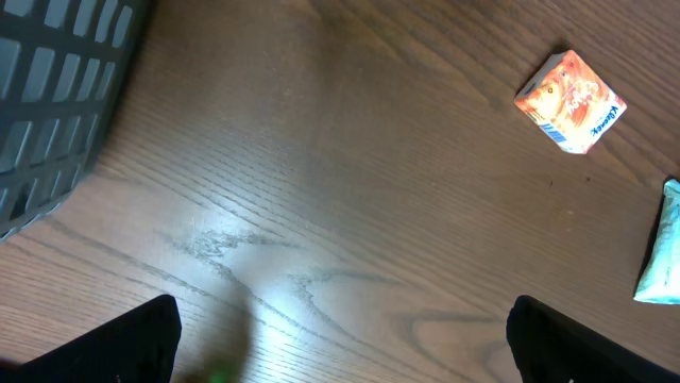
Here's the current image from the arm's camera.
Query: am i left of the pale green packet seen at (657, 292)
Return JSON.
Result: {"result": true}
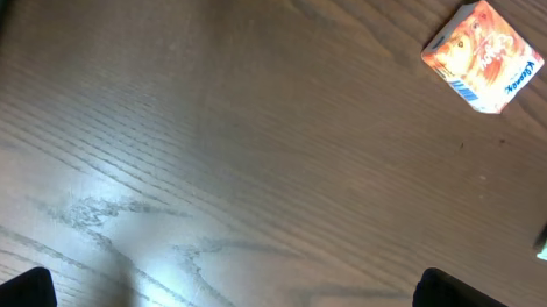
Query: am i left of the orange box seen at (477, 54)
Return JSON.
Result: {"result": true}
